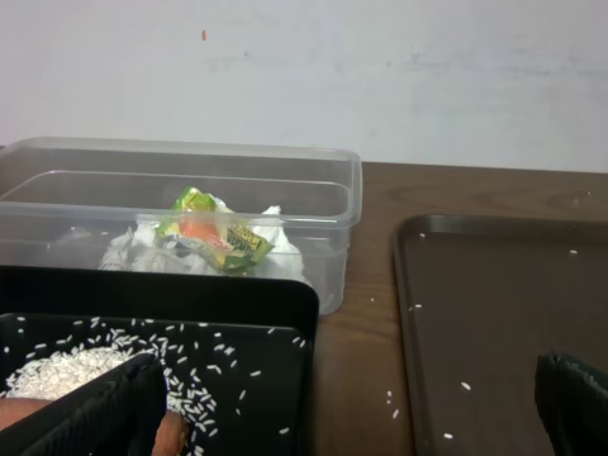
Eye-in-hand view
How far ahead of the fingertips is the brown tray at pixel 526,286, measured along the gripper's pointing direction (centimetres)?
24.5

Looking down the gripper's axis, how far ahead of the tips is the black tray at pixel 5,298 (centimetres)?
18.6

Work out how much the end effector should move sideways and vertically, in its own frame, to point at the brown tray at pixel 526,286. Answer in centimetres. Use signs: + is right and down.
+16.4, +14.2

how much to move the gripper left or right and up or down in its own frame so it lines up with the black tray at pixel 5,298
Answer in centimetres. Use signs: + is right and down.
-26.3, +11.4

